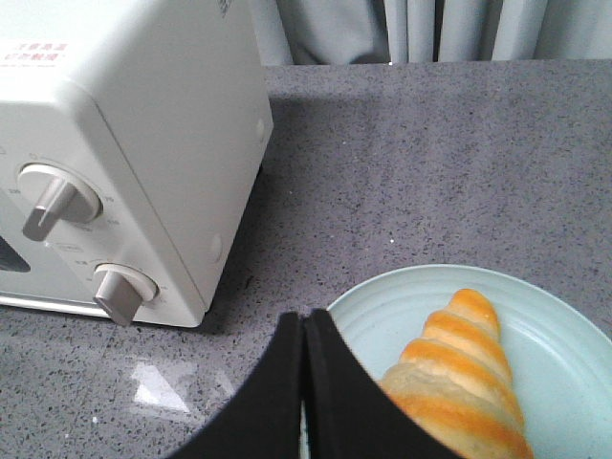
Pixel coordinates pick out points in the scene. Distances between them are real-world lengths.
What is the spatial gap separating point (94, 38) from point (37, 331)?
0.247 metres

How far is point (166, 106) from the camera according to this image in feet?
0.797

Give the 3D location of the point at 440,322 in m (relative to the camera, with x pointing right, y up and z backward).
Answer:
(0.080, -0.064, -0.290)

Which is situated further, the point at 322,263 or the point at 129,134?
the point at 322,263

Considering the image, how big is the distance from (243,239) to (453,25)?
33.9 cm

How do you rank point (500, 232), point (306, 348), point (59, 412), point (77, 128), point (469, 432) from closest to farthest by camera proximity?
point (306, 348) → point (77, 128) → point (469, 432) → point (59, 412) → point (500, 232)

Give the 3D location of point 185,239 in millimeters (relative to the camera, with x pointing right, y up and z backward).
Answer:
(-73, -12, -275)

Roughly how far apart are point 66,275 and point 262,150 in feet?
0.601

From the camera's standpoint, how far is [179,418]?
30.1cm

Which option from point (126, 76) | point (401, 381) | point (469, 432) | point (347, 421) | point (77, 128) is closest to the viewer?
point (347, 421)

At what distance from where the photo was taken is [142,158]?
8.92 inches

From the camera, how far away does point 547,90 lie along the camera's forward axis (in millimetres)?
484

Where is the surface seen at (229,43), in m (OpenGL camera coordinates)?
(-0.054, 0.118, -0.316)

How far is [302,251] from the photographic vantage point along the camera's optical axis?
38.1 cm

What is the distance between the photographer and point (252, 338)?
33.3cm

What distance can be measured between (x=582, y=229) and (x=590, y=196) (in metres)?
0.039

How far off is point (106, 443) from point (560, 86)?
51.1 centimetres

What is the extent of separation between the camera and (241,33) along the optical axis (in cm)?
33.6

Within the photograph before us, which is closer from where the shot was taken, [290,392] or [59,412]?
[290,392]

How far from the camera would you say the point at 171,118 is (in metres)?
0.249

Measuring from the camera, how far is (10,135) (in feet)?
0.646

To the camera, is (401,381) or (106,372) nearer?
(401,381)

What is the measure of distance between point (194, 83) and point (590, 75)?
429 mm
